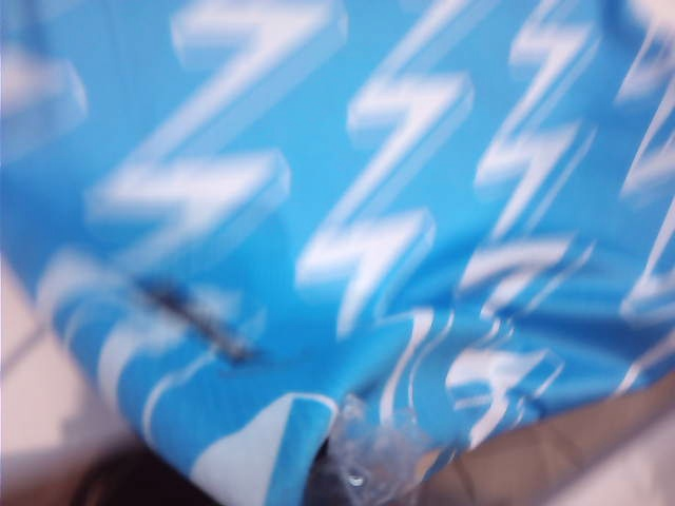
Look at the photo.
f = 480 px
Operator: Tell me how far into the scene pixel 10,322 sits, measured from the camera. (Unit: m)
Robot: Roughly 0.179 metres.
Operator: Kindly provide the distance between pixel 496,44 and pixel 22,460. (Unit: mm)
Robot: Roughly 325 millimetres.
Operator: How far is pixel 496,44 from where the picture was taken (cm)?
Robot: Roughly 30.5 centimetres.
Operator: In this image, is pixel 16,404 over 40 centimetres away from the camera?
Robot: No.
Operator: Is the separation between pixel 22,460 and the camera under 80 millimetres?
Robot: No.
